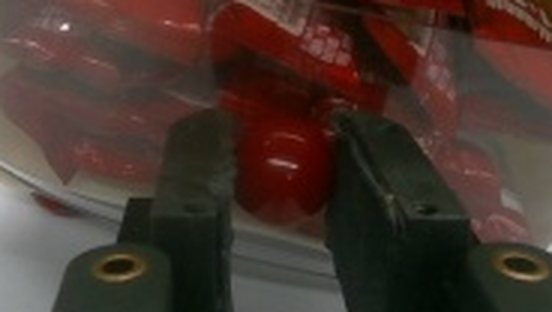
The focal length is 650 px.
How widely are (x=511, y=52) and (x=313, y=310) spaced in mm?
75

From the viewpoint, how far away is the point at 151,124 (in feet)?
0.412

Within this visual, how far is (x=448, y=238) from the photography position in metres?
0.075

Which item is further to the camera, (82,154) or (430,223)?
(82,154)

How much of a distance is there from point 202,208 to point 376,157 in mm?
25

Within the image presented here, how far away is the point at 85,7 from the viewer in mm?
115

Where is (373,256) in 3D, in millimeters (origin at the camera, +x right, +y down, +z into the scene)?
(11, 12, 80)

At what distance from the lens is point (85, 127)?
0.418ft

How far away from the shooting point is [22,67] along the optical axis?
0.397ft

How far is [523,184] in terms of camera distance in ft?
0.416

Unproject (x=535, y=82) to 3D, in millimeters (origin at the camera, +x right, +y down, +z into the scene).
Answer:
(46, -13, 119)

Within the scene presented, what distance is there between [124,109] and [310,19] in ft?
0.130

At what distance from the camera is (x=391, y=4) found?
114 millimetres

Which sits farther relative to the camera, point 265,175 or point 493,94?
point 493,94

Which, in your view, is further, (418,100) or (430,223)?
(418,100)

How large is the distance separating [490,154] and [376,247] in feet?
0.178

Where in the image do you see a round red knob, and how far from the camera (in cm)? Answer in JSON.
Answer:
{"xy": [280, 172], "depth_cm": 8.9}

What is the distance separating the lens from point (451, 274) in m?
0.076
